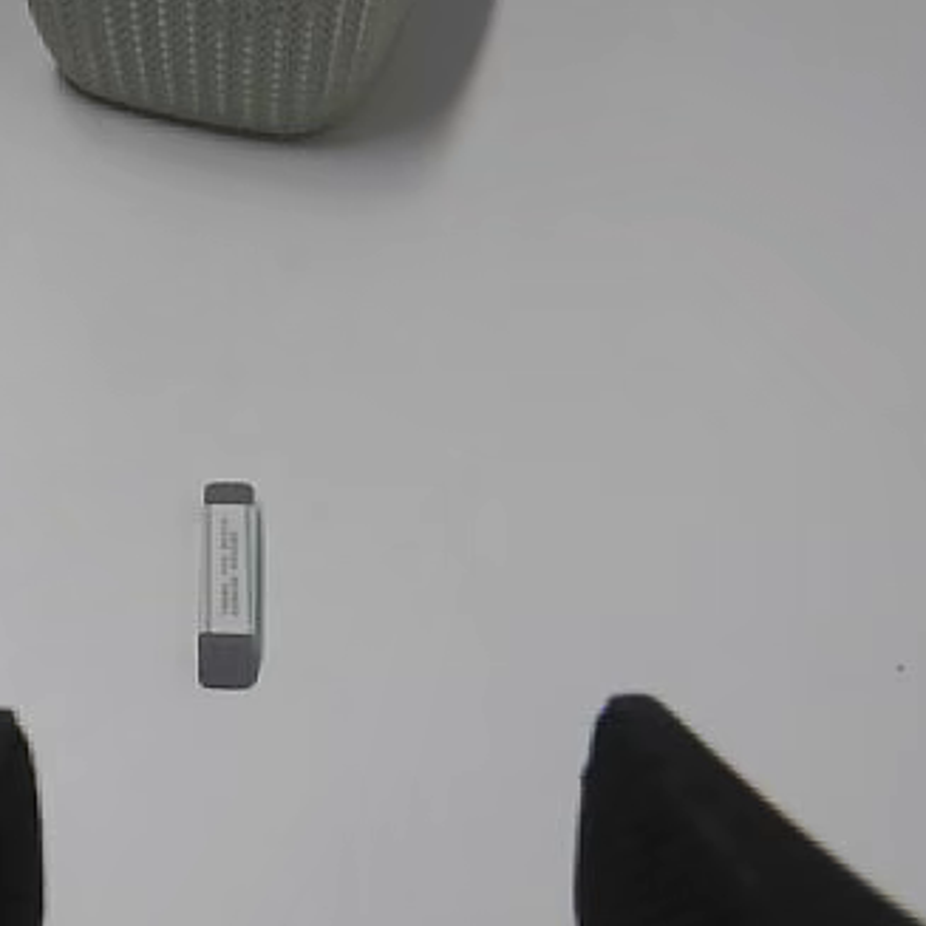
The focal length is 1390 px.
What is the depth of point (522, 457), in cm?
43.9
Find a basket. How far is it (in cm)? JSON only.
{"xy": [267, 46], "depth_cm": 48.5}
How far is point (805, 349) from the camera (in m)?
0.476
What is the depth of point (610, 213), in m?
0.511
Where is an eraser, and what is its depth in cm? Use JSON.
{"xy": [230, 638], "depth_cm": 38.1}
